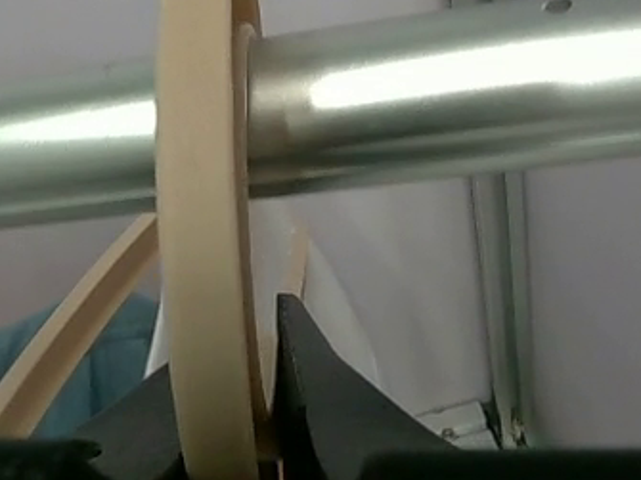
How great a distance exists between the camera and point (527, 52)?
0.080m

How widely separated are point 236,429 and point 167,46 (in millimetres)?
40

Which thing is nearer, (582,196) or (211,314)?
(211,314)

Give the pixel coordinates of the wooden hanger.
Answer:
[213,234]

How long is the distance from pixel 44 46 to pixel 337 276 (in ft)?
0.820

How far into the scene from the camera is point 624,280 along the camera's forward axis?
1.210ft

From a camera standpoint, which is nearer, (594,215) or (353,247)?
(594,215)

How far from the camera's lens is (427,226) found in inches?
20.30

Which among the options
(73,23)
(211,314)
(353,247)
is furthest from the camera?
(353,247)

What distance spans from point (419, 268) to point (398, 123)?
464 mm

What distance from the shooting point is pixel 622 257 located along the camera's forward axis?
364 millimetres

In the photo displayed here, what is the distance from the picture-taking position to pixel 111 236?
46.5 centimetres

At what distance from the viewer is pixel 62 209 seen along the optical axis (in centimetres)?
9.1

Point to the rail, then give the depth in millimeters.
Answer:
(452,119), 82 millimeters

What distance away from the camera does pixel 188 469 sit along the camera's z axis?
75mm

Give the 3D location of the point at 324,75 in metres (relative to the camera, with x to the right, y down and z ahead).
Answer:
(0.000, -0.018, 0.084)

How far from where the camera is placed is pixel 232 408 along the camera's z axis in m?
0.077

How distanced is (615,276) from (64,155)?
1.116 feet

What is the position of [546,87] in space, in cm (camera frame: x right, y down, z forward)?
(2.4, -1.6, 8.0)
